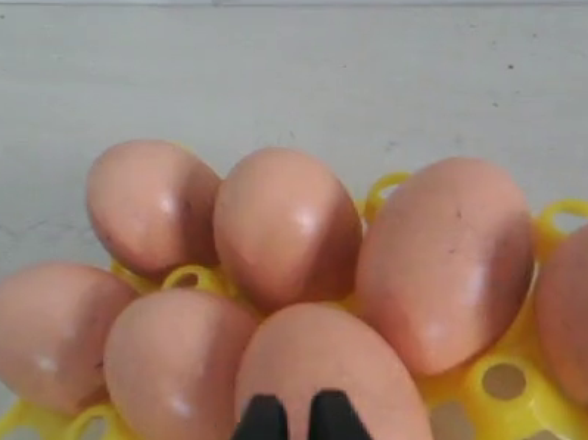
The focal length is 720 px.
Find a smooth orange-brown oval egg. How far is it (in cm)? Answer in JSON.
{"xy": [448, 250], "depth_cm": 17.0}
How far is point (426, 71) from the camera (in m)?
0.300
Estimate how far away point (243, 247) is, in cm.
19.9
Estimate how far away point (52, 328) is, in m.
0.201
